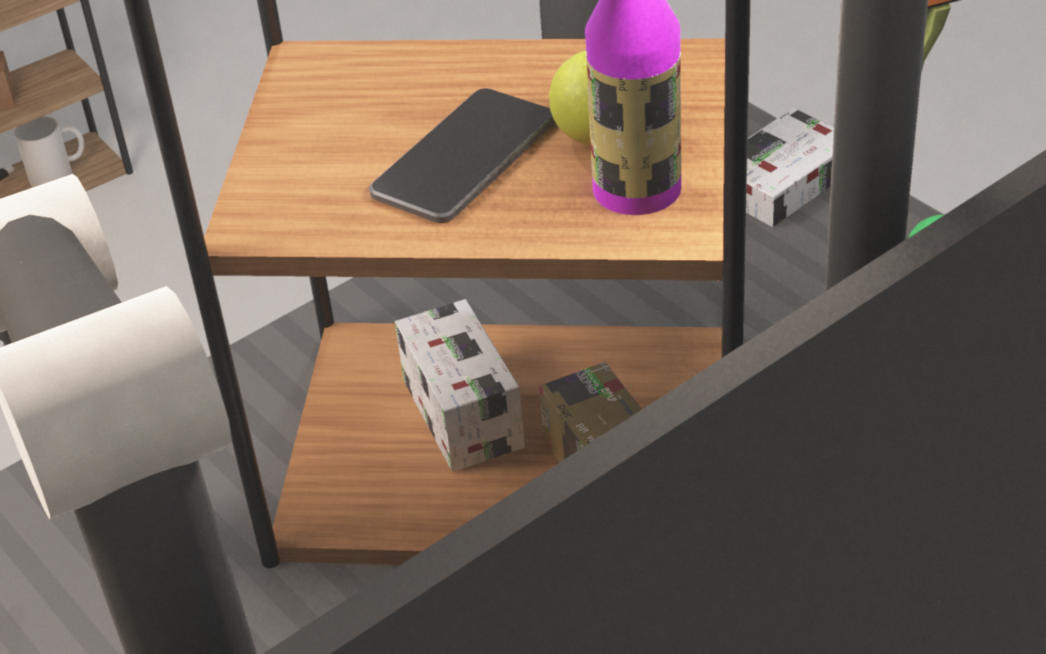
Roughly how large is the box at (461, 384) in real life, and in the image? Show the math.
Physical size ≈ 14.0 cm
Edge pixels: (423, 312), (499, 455)
Size in the image = √((499 − 423)² + (455 − 312)²) = 162 px
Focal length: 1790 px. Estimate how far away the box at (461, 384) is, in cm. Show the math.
Depth = focal length × physical size ÷ size in the image = 1790 × 14.0 ÷ 162 = 154.7 cm
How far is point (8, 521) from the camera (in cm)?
149.0
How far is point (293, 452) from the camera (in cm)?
150.4
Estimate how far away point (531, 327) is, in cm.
160.2
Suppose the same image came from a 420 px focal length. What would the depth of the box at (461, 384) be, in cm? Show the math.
Depth = focal length × physical size ÷ size in the image = 420 × 14.0 ÷ 162 = 36.3 cm
